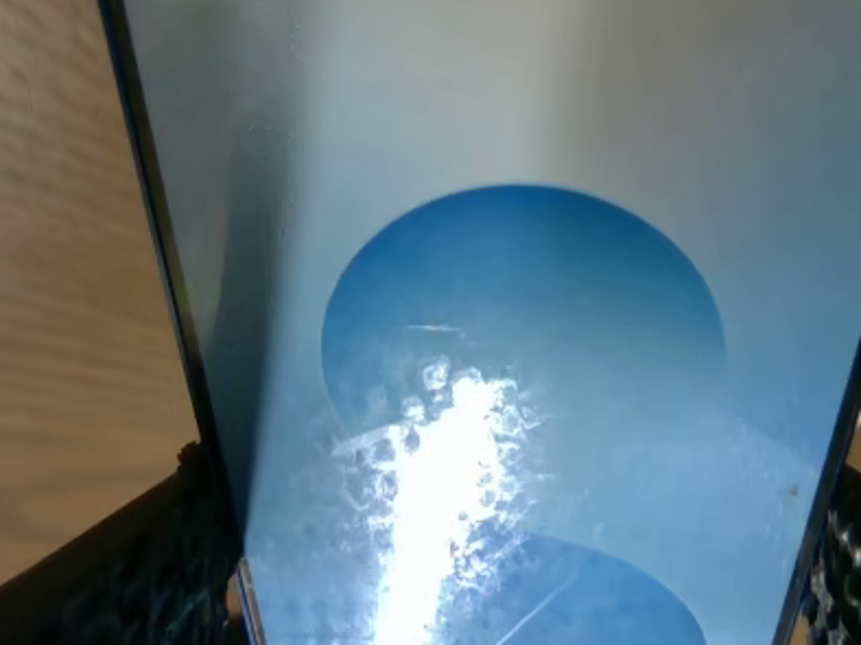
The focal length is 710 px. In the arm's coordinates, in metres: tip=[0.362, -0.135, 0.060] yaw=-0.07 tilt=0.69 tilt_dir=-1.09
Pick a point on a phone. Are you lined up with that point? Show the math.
Phone: pixel (534, 95)
Where the gripper would land if lowered straight down: (516, 503)
Offset right in the image ~ 0.011 m
Offset up in the image ~ 0.051 m
Image right, in the arm's axes = (cos(yaw), sin(yaw)) = (cos(-0.07), sin(-0.07)) = (0.998, -0.070)
Image up, in the arm's axes = (-sin(yaw), cos(yaw)) = (0.070, 0.998)
Move = offset right * image right + offset up * image up = 0.011 * (0.998, -0.070) + 0.051 * (0.070, 0.998) = (0.015, 0.050) m
Goal = tip + move = (0.362, -0.135) + (0.015, 0.050) = (0.377, -0.085) m
Distance to move = sqrt(0.015**2 + 0.050**2) = 0.052 m
Lined up (within 0.02 m)? 0.052 >= 0.02, so no
